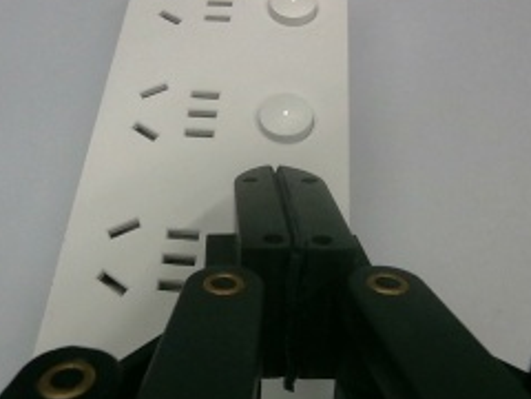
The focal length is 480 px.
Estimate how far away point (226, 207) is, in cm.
11.9
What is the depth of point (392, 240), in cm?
14.7
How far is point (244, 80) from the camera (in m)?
0.137
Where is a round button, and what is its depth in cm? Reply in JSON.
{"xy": [284, 114], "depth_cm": 13.0}
